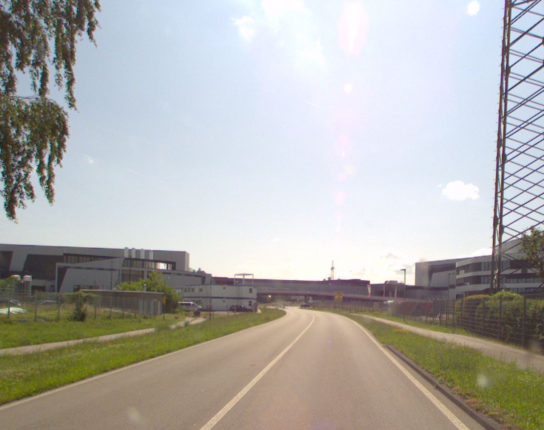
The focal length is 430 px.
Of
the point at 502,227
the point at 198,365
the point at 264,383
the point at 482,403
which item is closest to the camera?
the point at 482,403

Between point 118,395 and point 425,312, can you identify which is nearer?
point 118,395

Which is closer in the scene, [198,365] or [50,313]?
[198,365]

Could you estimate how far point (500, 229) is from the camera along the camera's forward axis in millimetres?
30551

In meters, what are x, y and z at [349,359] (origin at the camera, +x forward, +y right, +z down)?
(11.22, 2.13, 3.88)

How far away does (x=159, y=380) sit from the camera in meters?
8.66

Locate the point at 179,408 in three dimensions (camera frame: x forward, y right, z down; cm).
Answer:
(619, -135, 281)

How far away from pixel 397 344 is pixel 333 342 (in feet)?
11.5

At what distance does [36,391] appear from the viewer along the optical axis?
25.4 ft

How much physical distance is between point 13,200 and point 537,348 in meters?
16.2

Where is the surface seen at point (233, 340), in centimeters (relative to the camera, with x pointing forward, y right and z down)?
(1820, -159, 527)

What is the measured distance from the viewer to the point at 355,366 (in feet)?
32.5

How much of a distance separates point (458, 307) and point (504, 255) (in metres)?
7.64

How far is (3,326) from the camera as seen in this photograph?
94.7 ft

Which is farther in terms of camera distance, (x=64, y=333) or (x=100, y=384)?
(x=64, y=333)

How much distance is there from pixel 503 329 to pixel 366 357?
7925 mm

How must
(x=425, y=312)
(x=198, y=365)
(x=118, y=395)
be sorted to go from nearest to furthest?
(x=118, y=395)
(x=198, y=365)
(x=425, y=312)

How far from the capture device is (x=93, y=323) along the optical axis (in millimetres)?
35964

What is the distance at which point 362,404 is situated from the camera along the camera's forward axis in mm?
6032

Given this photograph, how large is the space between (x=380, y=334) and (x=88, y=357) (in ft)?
39.5

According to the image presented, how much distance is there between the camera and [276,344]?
1594cm

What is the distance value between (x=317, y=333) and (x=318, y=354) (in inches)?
382

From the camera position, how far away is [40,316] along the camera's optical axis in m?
35.1
